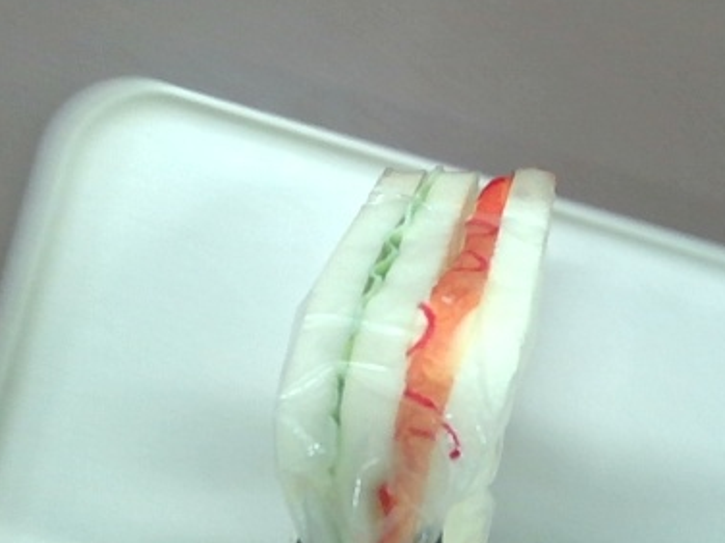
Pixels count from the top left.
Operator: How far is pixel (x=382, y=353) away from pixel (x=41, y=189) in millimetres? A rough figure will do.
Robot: 196
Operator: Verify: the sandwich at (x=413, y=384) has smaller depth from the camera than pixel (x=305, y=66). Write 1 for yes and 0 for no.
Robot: 1
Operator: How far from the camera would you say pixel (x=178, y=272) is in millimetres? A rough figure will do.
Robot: 277
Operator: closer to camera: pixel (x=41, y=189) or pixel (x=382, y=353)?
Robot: pixel (x=382, y=353)
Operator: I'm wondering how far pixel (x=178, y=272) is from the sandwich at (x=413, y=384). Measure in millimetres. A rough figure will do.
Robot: 167
